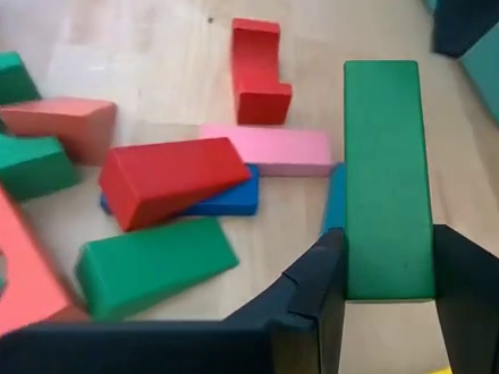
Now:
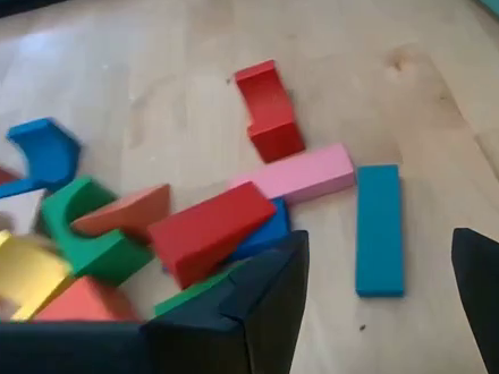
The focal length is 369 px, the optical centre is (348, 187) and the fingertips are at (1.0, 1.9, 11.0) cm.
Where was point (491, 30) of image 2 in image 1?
[463, 92]
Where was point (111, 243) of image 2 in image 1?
[42, 152]
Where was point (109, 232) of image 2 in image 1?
[40, 138]
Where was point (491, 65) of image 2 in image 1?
[456, 118]
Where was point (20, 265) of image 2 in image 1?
out of view
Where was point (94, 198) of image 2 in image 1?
[18, 87]
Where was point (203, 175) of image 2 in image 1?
[162, 110]
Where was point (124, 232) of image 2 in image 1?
[61, 145]
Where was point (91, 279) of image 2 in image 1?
[1, 188]
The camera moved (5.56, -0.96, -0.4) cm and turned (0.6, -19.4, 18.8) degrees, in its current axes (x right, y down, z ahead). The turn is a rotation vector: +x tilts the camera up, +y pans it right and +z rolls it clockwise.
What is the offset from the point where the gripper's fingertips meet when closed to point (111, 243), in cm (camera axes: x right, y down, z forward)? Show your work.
In image 1: (42, 152)
Lens distortion: small
Corrected for the turn = (42, 152) rotated by (-0.6, 19.4, -18.8) degrees = (215, 226)
Disparity in x = 215 - 111 = 104 px
Pixels from centre = 215 - 348 = -133 px
Depth = (focal length * move right - pixels from centre * move ahead) / disparity = (369 * 5.56 - (-133) * (-0.4)) / 104 = (2051.64 - 53.2) / 104 = 1998.44 / 104 = 19.2 cm
Right of the camera ~ -12.5 cm
Down from the camera ~ 2.9 cm
From the fingertips = (right, down, depth) - fingertips = (-12.5, 2.9, 19.2) - (1.0, 1.9, 11.0) = (-13.5, 1.0, 8.2) cm
Between the fingers? no
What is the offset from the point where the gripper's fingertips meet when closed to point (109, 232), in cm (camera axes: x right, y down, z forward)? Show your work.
In image 1: (40, 138)
Lens distortion: small
Corrected for the turn = (40, 138) rotated by (-0.6, 19.4, -18.8) degrees = (210, 216)
Disparity in x = 210 - 109 = 101 px
Pixels from centre = 210 - 348 = -138 px
Depth = (focal length * move right - pixels from centre * move ahead) / disparity = (369 * 5.56 - (-138) * (-0.4)) / 101 = (2051.64 - 55.2) / 101 = 1996.44 / 101 = 19.8 cm
Right of the camera ~ -13.0 cm
Down from the camera ~ 2.5 cm
From the fingertips = (right, down, depth) - fingertips = (-13.0, 2.5, 19.8) - (1.0, 1.9, 11.0) = (-14.0, 0.6, 8.8) cm
Between the fingers? no
